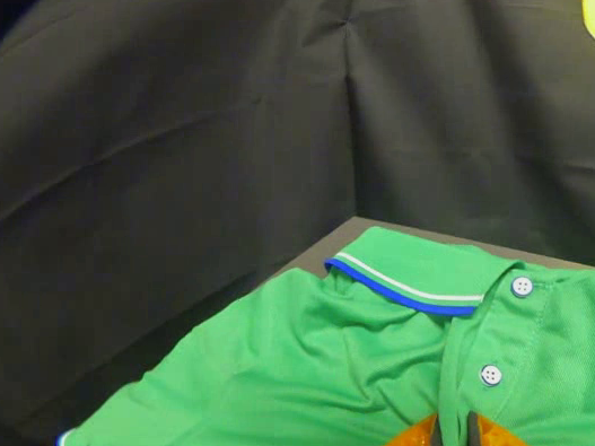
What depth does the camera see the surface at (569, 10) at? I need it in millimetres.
480 millimetres

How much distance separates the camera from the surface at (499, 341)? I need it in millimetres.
145 millimetres

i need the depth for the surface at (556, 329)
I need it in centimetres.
13.6 centimetres

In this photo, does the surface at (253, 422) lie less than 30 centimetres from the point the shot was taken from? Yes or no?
yes

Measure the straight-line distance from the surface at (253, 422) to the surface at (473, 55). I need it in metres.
0.779 metres

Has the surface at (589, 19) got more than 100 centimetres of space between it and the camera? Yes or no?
no

